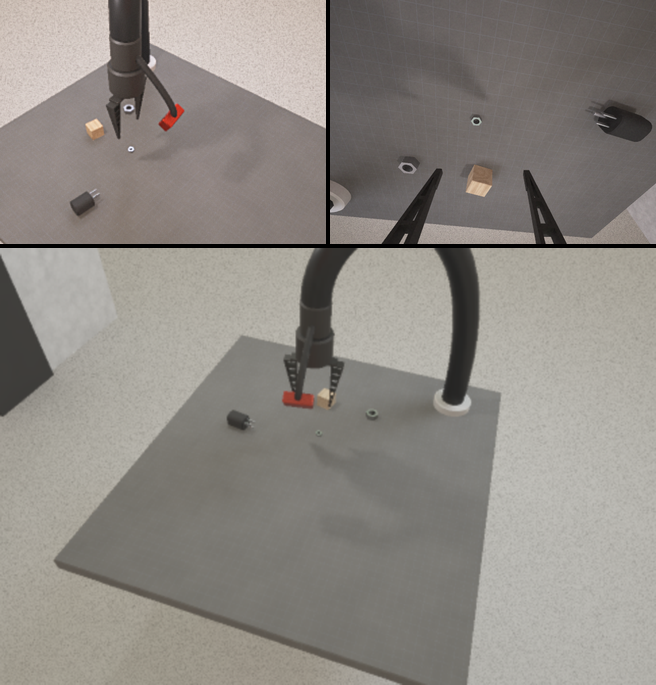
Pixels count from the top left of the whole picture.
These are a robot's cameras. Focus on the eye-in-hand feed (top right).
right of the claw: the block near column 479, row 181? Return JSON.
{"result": false}

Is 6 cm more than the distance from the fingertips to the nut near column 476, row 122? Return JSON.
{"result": false}

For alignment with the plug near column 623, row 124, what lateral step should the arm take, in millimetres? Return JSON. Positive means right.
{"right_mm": 157}

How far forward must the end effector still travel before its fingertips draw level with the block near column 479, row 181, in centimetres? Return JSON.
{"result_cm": 7.2}

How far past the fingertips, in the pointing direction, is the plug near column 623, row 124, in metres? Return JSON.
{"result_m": 0.066}

